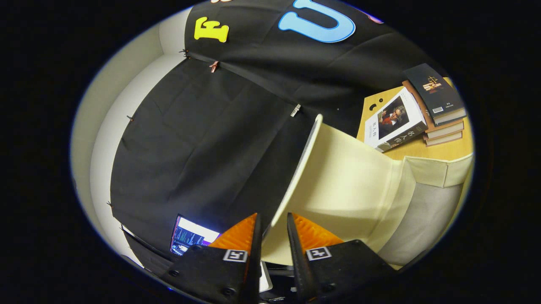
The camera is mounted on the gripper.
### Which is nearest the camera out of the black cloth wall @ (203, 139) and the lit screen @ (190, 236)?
The lit screen.

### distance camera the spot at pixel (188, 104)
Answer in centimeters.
77.5 centimeters.

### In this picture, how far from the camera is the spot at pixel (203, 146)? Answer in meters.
0.763 meters.

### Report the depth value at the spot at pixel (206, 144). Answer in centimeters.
76.6 centimeters.

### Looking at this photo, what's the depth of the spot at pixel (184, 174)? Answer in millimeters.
717 millimeters.

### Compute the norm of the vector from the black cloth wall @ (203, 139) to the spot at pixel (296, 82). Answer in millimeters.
717 millimeters.

